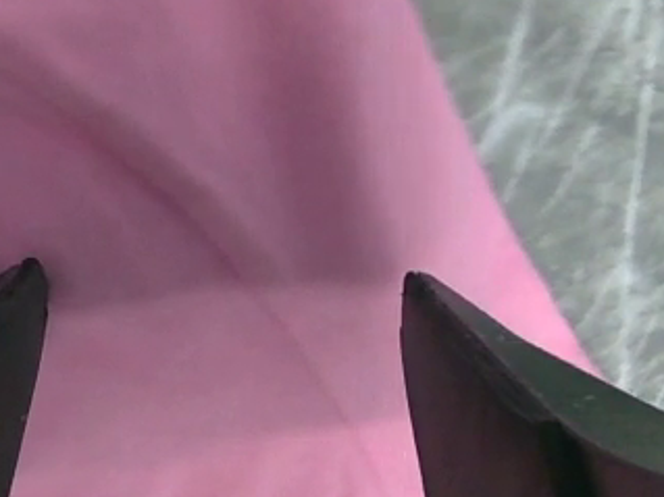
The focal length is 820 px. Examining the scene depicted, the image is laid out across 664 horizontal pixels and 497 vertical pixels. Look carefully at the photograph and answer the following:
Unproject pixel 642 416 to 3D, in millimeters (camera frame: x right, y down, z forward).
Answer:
(32, 17, 88)

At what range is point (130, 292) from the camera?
0.16 metres

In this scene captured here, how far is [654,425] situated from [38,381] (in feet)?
0.40

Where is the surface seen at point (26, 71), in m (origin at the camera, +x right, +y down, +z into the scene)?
(-0.052, -0.030, 0.134)

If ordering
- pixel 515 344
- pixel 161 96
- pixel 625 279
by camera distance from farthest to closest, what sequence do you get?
pixel 625 279 > pixel 161 96 > pixel 515 344

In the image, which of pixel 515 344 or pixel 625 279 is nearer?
pixel 515 344

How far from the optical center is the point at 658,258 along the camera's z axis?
257 millimetres

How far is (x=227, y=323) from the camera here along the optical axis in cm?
18.0

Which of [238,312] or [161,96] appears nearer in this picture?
[161,96]

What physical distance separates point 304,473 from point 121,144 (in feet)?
0.34

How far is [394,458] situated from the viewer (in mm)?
222

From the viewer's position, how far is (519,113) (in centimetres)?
20.2

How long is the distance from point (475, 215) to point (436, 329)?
8.6 centimetres

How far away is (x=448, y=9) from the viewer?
0.18 metres

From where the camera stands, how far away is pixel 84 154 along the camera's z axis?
0.480 feet

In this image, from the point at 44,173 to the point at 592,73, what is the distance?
0.14 m

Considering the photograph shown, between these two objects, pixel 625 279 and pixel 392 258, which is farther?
pixel 625 279

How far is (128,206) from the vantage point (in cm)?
15.5

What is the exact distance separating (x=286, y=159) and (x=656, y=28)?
110mm

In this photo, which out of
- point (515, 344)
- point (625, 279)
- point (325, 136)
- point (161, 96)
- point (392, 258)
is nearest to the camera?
point (515, 344)

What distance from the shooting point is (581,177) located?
223mm

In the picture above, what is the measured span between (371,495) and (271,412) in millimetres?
44

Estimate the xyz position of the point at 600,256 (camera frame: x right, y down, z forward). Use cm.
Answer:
(7.6, 0.2, 24.2)
